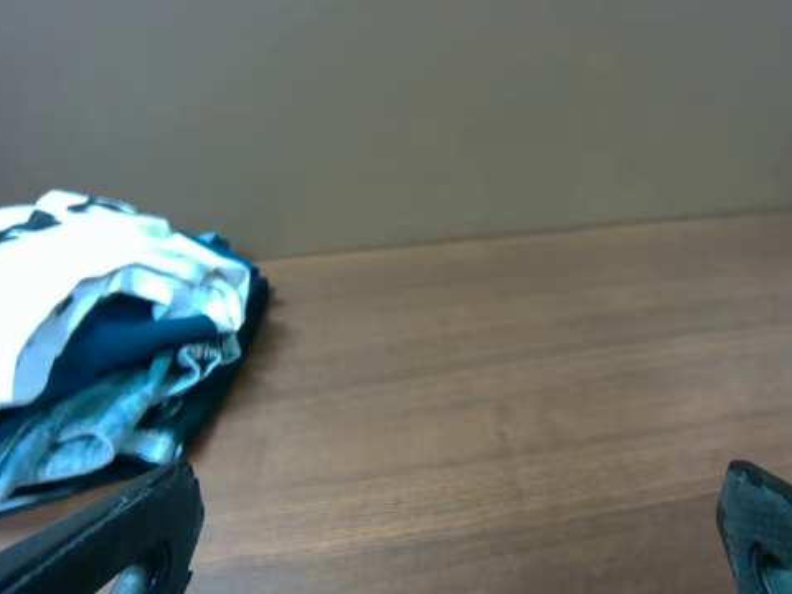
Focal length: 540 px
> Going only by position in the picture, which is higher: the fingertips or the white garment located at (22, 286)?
The white garment located at (22, 286)
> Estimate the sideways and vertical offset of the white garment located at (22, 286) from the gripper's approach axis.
Left by 263 mm, then down by 60 mm
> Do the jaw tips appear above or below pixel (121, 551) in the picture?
Above
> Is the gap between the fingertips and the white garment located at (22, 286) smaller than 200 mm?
Nope
